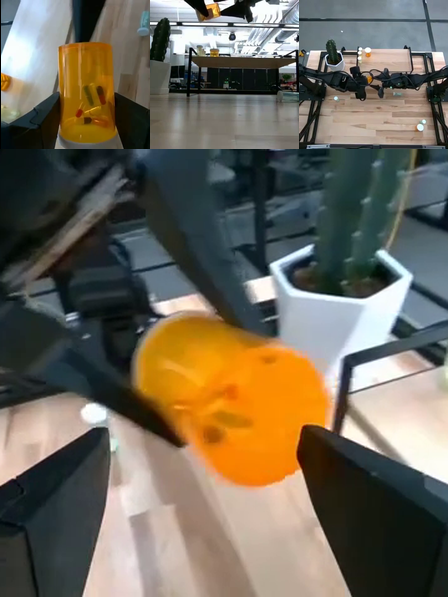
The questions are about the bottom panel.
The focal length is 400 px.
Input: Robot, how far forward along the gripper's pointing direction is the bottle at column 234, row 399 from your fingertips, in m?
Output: 0.019
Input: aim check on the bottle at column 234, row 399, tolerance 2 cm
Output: Yes
